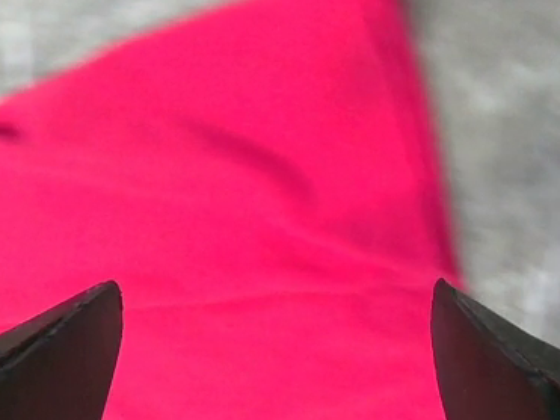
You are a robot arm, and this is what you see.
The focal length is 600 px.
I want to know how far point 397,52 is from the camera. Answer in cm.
21.8 cm.
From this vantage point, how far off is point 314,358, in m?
0.256 m.
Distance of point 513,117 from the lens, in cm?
21.1 cm.
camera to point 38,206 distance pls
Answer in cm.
28.2 cm.
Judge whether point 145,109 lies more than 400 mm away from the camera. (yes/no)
No.
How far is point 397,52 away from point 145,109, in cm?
10.7 cm.
